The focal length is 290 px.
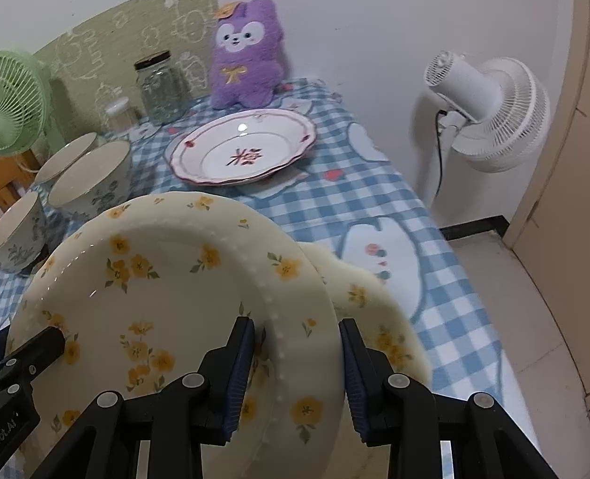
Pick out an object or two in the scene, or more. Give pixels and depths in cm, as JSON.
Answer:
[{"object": "white fan", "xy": [490, 111], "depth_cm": 44.9}]

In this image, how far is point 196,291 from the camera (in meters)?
0.143

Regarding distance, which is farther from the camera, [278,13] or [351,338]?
[278,13]

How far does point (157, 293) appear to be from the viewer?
147 millimetres

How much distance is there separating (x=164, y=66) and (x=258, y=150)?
11.11 inches

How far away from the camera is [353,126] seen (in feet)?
1.231

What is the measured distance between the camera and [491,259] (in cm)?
105.1

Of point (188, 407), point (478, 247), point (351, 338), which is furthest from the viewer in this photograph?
point (478, 247)

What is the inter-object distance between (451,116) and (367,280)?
0.523 m

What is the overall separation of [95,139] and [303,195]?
331 millimetres

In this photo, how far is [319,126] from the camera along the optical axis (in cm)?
39.2

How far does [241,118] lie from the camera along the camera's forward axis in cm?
38.3

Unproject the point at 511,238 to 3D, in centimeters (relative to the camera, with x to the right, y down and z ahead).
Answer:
(97.7, -1.9, 103.5)

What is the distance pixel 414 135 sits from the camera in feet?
2.364

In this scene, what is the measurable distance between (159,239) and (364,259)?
6.13 inches

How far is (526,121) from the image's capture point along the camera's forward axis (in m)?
0.373

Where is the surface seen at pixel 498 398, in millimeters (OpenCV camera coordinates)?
(139, 106, 138)

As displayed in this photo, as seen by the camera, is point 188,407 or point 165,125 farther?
point 165,125
